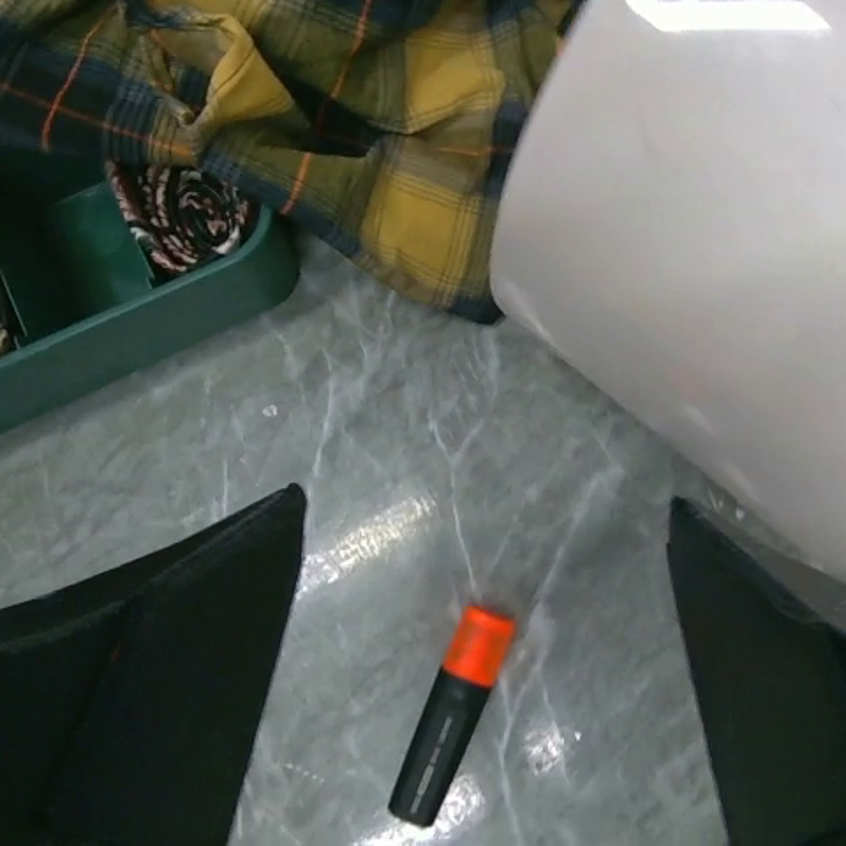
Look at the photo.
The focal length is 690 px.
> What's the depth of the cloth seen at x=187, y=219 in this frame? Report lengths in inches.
13.4 inches or so.
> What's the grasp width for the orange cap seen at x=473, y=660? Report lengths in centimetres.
Approximately 2.6 centimetres.
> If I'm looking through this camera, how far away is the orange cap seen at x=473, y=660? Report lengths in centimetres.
Looks like 33.6 centimetres.
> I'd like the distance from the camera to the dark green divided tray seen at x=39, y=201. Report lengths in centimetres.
Approximately 36.9 centimetres.
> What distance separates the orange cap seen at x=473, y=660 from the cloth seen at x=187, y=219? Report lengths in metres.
I get 0.259 metres.
